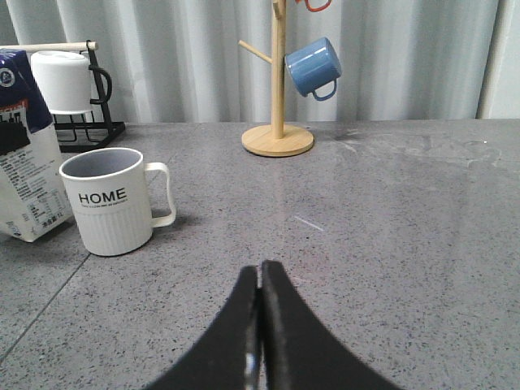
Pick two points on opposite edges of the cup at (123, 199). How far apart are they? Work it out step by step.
Real size ≈ 11.8 cm
Edge pixels: (106, 147), (139, 247)
Apparent size = √((139 − 106)² + (247 − 147)²) = 105 px
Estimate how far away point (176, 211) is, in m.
0.511
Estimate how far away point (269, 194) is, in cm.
54.1
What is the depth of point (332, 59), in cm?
59.7
